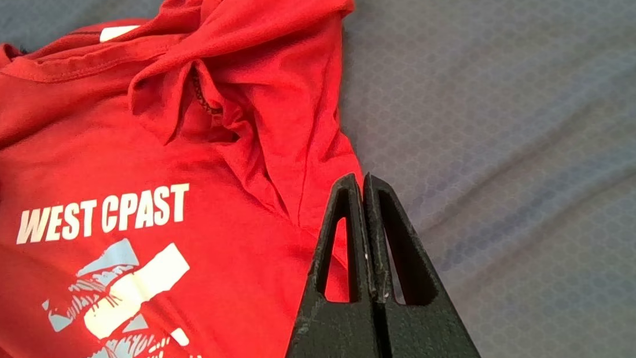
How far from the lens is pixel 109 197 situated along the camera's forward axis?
257 mm

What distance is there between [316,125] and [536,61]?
0.146m

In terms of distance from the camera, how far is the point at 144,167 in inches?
10.06

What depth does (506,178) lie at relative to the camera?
0.726 feet

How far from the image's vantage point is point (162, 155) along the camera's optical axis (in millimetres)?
254

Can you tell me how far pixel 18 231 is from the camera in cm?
26.3

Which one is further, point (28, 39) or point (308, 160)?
point (28, 39)

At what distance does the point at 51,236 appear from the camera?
0.846ft

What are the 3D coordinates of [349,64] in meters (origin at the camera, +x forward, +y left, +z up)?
(0.257, -0.021, 0.078)

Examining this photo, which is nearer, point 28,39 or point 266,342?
point 266,342

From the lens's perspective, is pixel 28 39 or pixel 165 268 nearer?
pixel 165 268

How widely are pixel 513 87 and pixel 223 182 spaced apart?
196 millimetres

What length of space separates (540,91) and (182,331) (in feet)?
0.888

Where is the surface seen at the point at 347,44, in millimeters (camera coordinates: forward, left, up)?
(260, -20, 93)

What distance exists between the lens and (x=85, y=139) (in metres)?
0.266

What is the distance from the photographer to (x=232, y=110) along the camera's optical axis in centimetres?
23.2

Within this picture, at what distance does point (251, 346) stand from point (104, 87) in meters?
0.201

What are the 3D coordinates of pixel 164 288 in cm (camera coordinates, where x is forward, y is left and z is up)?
(24.2, 10.0, -7.1)

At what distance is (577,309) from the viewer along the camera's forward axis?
7.89 inches

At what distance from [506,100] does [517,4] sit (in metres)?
0.067

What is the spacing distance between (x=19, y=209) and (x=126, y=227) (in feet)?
0.276
